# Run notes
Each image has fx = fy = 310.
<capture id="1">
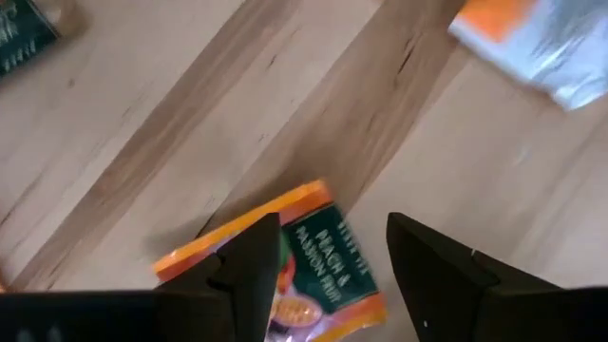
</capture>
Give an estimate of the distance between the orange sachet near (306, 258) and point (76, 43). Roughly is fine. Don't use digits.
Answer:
twelve centimetres
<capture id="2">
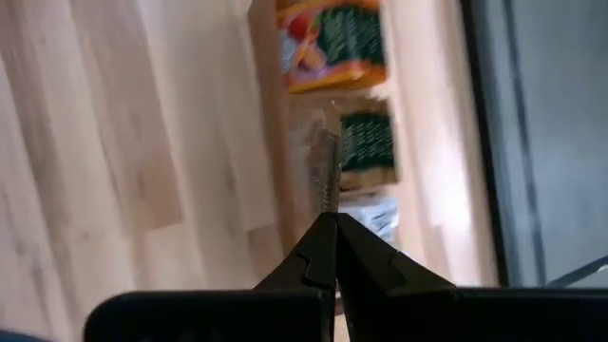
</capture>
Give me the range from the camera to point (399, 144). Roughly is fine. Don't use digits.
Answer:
thirty-one centimetres
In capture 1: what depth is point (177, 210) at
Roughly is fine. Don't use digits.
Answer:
thirteen centimetres
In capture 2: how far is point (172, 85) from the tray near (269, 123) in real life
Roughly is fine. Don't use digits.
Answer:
eight centimetres
